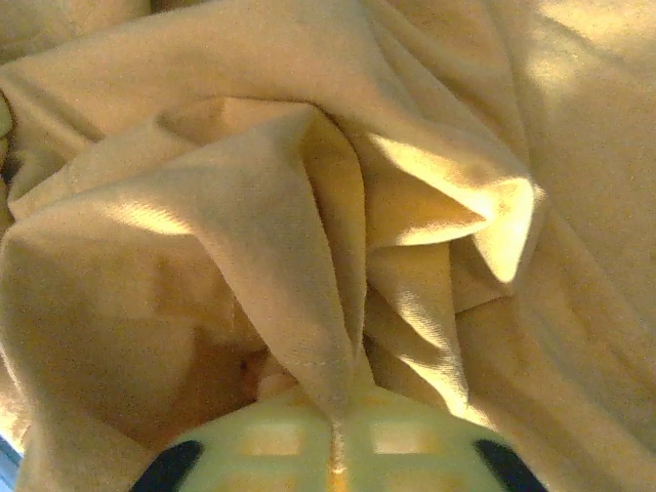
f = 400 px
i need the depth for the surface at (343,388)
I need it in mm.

78 mm

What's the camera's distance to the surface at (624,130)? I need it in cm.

12.2 cm

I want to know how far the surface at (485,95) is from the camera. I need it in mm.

126 mm

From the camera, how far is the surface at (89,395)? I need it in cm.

9.0 cm

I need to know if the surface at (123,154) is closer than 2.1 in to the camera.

No

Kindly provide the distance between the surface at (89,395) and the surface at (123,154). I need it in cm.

5.9 cm

